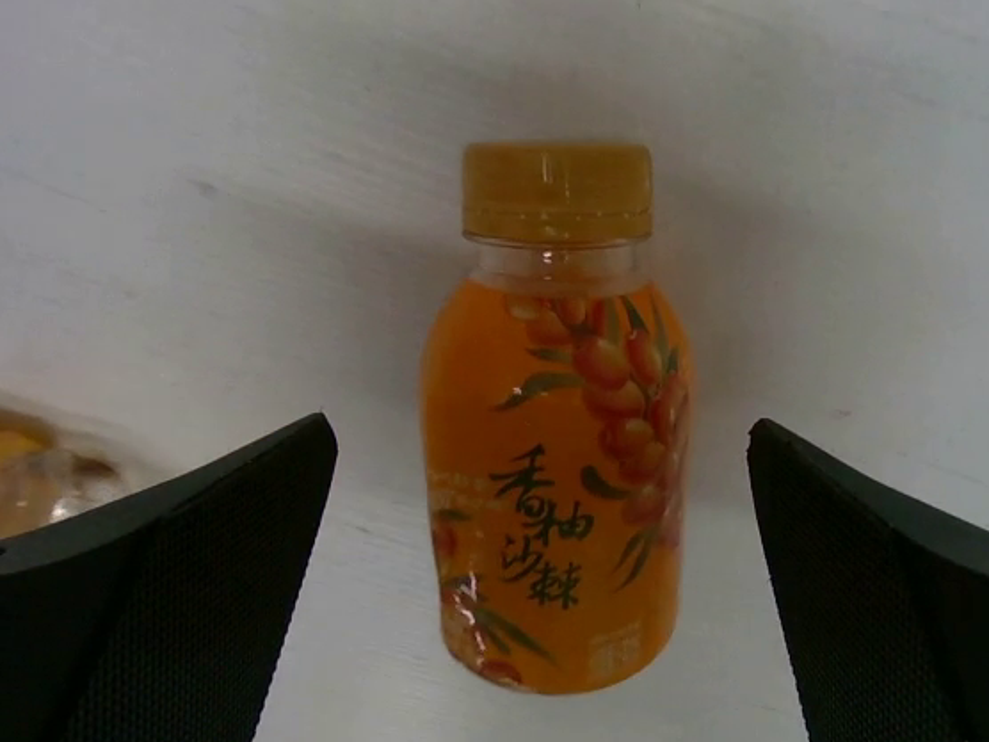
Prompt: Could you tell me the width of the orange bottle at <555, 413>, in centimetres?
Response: The orange bottle at <555, 413>: about 5.7 centimetres.

